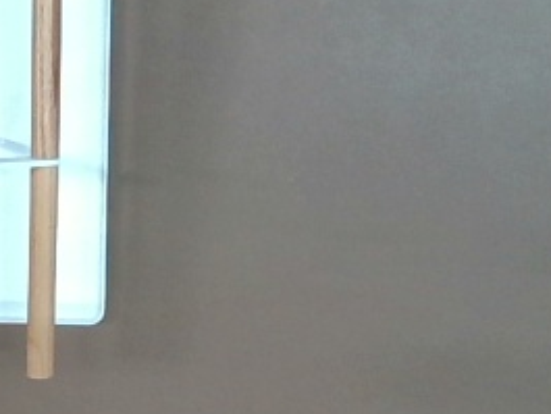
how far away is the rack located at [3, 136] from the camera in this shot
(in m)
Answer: 0.485 m.
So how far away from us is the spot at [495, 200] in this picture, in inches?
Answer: 22.1 in.
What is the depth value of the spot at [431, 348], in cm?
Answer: 57.1 cm.
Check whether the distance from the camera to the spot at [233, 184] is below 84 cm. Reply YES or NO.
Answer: YES.
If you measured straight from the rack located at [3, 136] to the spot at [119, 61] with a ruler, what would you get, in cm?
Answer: 8.7 cm.
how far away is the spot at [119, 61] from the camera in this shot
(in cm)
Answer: 50.1 cm.
